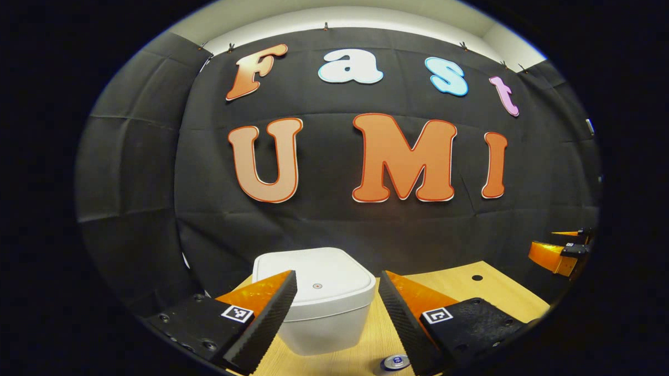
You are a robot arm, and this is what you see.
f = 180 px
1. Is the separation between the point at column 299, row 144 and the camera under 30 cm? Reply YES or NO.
NO
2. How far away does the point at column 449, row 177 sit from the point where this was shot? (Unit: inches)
Roughly 21.3 in.
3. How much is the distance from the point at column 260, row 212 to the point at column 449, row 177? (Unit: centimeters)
roughly 73.0 cm
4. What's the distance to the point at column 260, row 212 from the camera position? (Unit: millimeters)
Maybe 651 mm.
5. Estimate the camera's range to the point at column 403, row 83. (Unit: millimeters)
About 517 mm.
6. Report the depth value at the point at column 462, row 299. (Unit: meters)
Close to 0.401 m.
